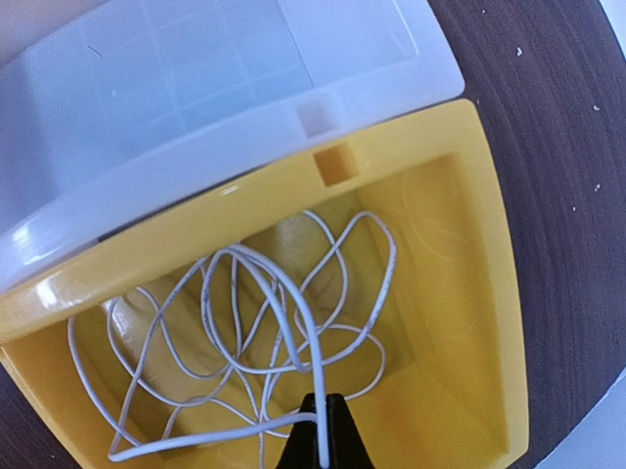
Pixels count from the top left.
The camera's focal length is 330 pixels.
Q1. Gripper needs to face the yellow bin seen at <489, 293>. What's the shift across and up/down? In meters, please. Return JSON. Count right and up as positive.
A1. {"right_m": 0.039, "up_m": 0.045}

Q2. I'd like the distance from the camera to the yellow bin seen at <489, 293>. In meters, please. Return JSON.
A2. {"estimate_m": 0.071}

